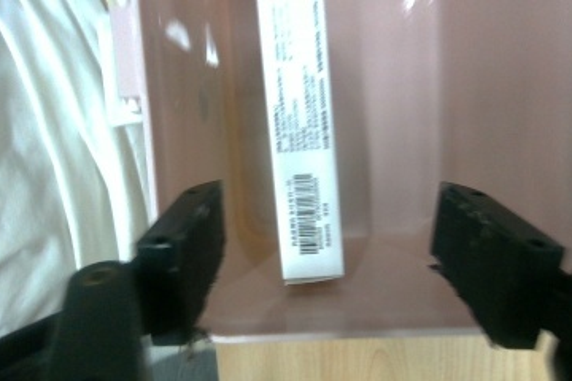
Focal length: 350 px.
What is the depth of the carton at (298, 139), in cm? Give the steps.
Real size ≈ 2.9 cm
Endpoints: (270, 142), (334, 137)
Size in the image = √((334 - 270)² + (142 - 137)²) = 64 px
Distance from the camera = focal length · real size / size in the image = 350 · 2.9 / 64 = 15.9 cm
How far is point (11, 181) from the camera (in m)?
0.234
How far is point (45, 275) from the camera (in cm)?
25.3
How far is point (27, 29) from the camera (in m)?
0.239
